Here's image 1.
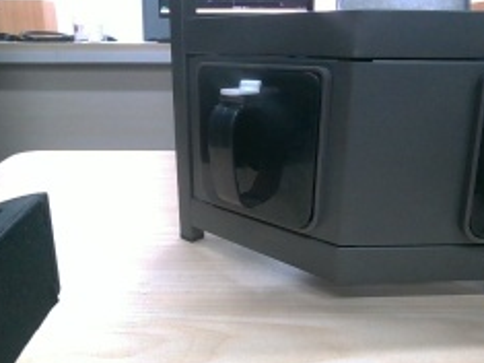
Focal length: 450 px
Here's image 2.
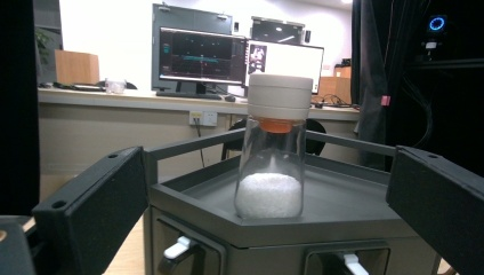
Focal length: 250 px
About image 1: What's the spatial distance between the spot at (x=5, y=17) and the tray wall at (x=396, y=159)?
170.5 in

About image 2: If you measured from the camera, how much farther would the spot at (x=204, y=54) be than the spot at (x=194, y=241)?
63.6 in

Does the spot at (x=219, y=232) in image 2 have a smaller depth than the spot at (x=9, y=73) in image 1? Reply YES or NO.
YES

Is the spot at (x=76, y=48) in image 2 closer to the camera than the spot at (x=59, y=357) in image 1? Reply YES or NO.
NO

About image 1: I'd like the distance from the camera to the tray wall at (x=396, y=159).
8.5 in

